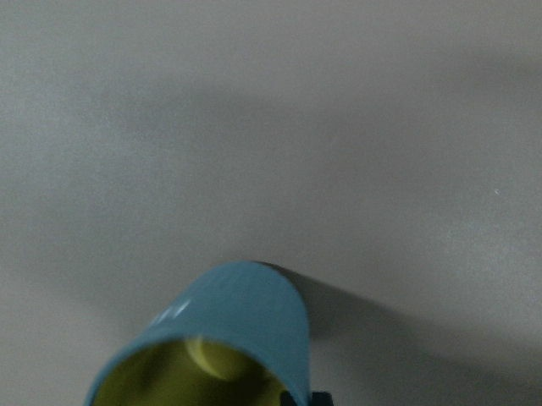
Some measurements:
[INFO] front-most of the point at (291, 256), the point at (251, 306): point at (251, 306)
[INFO] point-to-point distance the point at (339, 164)–the point at (134, 130) (mm): 120
[INFO] the point at (371, 134) z distance from camera (mm): 214
[INFO] far object the point at (134, 130) vs the point at (303, 365): point at (134, 130)
[INFO] depth reading for the point at (339, 164) (mm): 217
[INFO] depth at the point at (307, 82) (mm): 216
